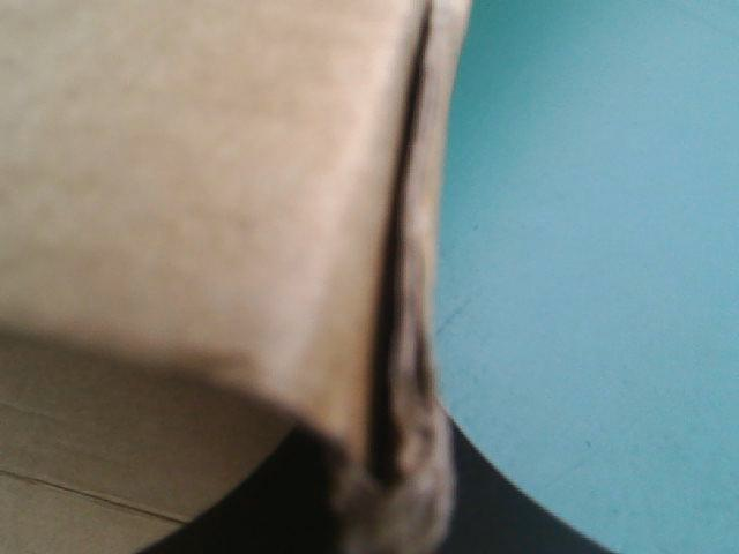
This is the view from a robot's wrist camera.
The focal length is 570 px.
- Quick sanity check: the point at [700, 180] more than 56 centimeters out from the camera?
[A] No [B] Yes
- A
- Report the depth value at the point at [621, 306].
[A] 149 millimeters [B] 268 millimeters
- B
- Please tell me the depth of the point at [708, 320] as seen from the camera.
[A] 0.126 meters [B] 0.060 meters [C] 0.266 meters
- C
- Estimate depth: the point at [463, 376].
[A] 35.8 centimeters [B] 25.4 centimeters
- B
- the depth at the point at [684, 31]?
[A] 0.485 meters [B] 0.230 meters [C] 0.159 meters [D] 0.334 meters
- D
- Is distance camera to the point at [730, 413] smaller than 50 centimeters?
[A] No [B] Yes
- B
